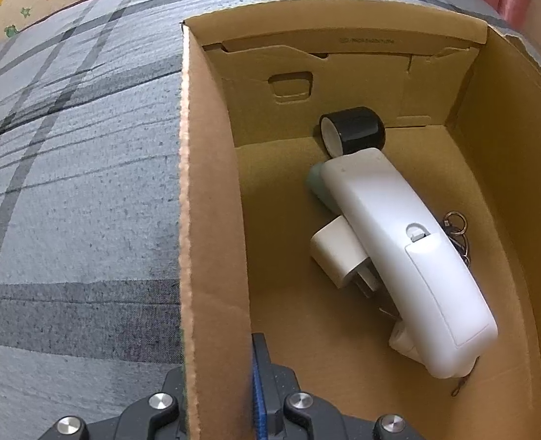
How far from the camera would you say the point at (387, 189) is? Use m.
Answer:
0.158 metres.
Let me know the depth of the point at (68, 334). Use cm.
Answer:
15.9 centimetres.
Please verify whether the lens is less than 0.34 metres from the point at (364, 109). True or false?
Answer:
True.
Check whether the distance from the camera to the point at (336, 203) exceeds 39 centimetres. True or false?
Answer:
False.
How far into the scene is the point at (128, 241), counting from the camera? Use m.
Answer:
0.196 metres.
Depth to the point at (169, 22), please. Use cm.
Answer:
39.3 centimetres.
